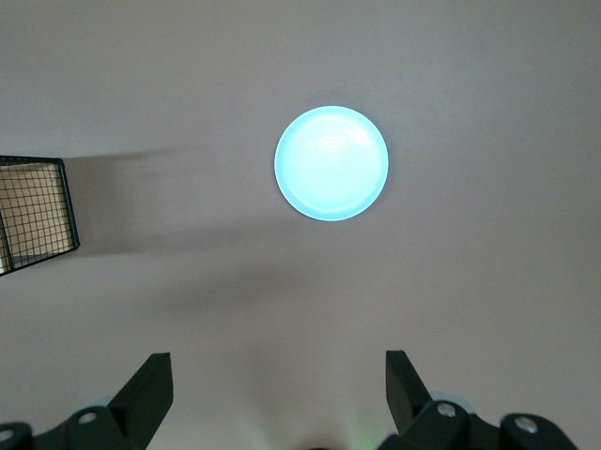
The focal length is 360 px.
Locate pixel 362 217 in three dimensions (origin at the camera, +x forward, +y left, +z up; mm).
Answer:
(624, -103, 16)

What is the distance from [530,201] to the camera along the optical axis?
612 mm

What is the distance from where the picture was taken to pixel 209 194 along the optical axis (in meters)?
0.622

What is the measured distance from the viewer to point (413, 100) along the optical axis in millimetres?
590

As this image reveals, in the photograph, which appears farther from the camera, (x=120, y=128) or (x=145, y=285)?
(x=145, y=285)

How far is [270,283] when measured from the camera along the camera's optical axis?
0.646 m

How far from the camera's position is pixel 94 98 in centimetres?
59.8

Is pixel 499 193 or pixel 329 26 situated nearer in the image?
pixel 329 26

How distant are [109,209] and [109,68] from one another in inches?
9.19

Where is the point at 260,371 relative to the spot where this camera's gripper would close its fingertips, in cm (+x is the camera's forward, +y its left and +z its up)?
(51.2, 6.8, -21.1)

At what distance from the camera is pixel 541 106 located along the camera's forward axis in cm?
58.7

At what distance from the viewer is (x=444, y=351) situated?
2.170 feet

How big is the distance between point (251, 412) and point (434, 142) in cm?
59.5

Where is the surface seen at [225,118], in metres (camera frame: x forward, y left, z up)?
(0.601, 0.127, 0.179)

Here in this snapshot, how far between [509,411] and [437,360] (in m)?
0.177

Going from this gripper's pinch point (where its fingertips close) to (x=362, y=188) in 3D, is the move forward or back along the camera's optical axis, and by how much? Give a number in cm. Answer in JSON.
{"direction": "forward", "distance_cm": 45.0}

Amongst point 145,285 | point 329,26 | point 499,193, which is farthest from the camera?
point 145,285

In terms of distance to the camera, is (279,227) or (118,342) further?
(118,342)

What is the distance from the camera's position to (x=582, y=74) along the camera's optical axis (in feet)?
1.892

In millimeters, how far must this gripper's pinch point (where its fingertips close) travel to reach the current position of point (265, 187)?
475

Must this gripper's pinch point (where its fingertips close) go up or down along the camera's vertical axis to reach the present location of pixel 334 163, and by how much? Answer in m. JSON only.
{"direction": "up", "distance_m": 0.165}

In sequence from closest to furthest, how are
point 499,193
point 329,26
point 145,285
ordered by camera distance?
1. point 329,26
2. point 499,193
3. point 145,285

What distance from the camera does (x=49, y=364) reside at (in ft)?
2.235

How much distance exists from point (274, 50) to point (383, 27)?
17.7 cm

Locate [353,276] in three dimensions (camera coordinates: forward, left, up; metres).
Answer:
(0.641, -0.089, -0.088)

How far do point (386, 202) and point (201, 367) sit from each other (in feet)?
1.489

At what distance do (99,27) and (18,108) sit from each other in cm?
19.4
